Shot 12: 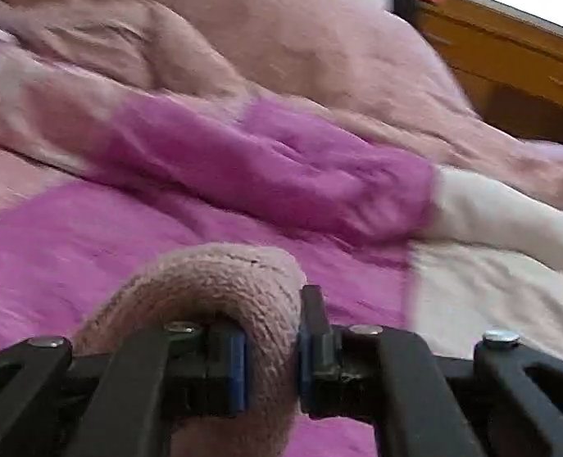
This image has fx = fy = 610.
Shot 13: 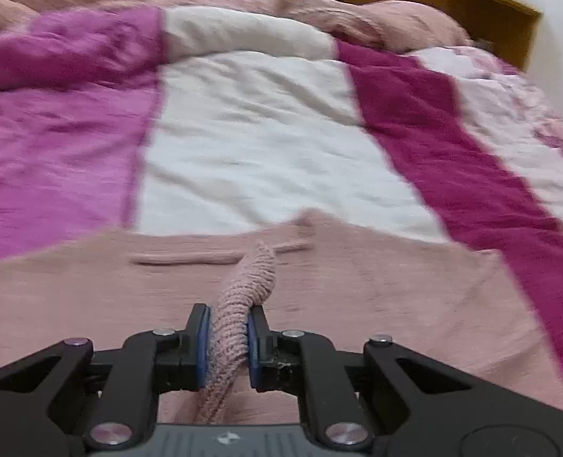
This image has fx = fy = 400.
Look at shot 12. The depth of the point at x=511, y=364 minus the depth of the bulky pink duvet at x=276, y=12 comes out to -0.99m.
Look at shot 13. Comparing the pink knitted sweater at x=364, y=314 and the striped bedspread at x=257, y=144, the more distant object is the striped bedspread.
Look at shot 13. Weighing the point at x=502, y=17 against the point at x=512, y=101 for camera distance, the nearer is the point at x=512, y=101.
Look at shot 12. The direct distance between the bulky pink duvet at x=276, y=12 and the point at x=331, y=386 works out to 1.06m.
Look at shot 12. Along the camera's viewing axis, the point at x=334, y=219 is 0.72m out.
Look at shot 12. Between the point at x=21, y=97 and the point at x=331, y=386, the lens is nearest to the point at x=331, y=386.
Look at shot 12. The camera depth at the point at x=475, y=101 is 2.32m.
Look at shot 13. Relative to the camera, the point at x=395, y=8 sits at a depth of 0.89m.
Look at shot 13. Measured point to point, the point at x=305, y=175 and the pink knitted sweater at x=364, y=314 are 0.18m apart.
